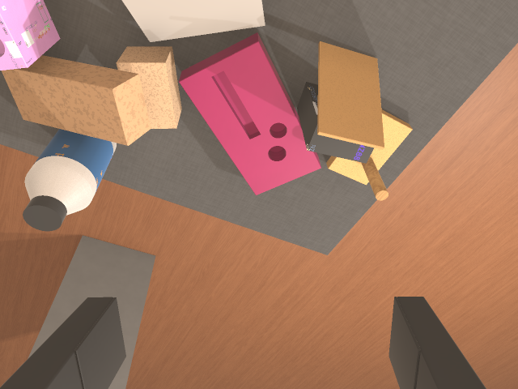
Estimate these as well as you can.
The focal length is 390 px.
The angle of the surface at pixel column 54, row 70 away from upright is 0°.
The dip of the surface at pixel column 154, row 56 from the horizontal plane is 90°.
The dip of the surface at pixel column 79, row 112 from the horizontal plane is 25°.
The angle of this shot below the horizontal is 51°.
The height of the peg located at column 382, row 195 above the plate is 7cm.
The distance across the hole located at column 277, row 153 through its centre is 2cm.
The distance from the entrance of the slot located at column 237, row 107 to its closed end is 1cm.
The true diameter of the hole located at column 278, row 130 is 2cm.
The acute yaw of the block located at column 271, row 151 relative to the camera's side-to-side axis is 63°.
